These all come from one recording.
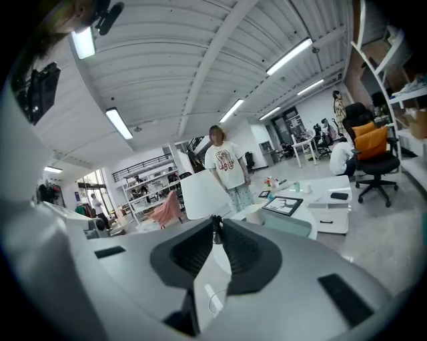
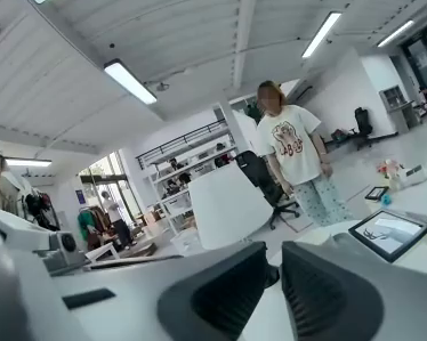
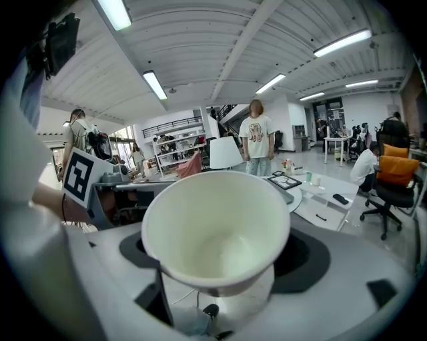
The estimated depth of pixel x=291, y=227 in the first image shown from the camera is 32.9 centimetres.
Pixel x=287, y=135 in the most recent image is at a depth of 416.7 centimetres.
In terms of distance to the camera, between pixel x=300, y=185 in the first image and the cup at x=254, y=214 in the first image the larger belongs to pixel x=300, y=185 in the first image.
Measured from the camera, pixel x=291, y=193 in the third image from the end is 96.4 centimetres away.
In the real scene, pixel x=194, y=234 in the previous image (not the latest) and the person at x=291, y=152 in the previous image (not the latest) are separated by 270.8 centimetres, point to point.
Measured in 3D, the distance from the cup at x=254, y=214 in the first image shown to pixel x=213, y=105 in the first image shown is 347.6 centimetres.
